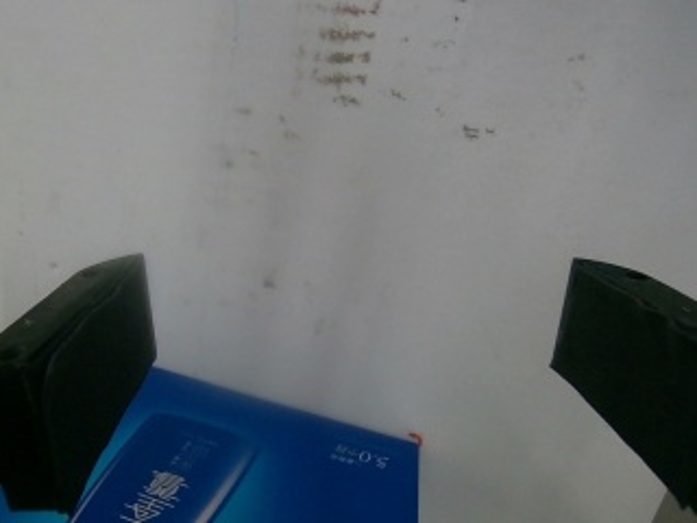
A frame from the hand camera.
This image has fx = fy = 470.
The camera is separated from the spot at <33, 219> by 30.1 cm.
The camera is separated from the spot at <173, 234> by 29.0 cm.
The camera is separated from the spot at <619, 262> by 26.2 cm.
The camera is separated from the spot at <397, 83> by 25.3 cm.
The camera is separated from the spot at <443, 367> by 28.8 cm.
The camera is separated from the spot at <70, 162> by 28.7 cm.
